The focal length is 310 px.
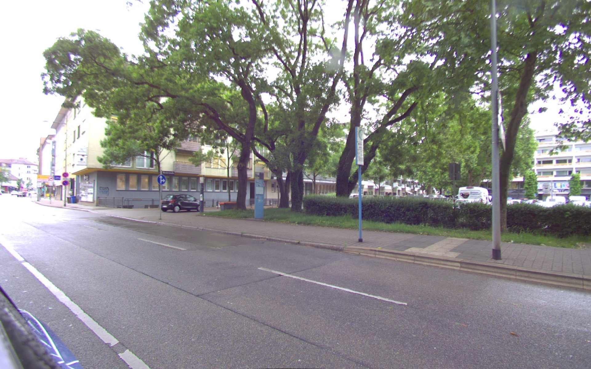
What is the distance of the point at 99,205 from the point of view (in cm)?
3191

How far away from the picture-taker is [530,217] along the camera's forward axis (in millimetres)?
11066

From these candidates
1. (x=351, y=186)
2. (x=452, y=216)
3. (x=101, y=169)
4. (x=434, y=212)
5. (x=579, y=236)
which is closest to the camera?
(x=579, y=236)

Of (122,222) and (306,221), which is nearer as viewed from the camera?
(306,221)

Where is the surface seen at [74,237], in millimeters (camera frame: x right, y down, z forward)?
(-7236, 1771, 10249)

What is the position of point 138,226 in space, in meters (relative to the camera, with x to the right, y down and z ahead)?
(-7.33, 2.02, 14.83)

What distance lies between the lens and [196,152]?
33.2 metres

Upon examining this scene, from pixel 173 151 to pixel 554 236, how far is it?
99.5 ft

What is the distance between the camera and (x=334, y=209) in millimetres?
16253

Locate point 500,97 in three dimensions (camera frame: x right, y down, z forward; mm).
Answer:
(4751, -1894, 6943)

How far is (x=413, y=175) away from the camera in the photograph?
21632 mm

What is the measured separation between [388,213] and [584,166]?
9081 centimetres

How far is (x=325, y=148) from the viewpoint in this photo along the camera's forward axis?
19.5 m

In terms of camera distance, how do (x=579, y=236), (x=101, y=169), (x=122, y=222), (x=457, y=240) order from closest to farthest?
(x=457, y=240) < (x=579, y=236) < (x=122, y=222) < (x=101, y=169)

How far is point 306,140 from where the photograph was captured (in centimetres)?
1908

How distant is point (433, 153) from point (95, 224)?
2432 cm

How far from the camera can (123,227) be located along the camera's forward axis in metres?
14.1

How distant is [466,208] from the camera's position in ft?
40.8

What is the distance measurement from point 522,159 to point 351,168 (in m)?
42.7

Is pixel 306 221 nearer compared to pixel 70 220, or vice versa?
pixel 306 221

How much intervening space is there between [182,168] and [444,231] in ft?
108

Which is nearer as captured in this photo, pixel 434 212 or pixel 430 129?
pixel 434 212

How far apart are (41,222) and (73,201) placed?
101 ft
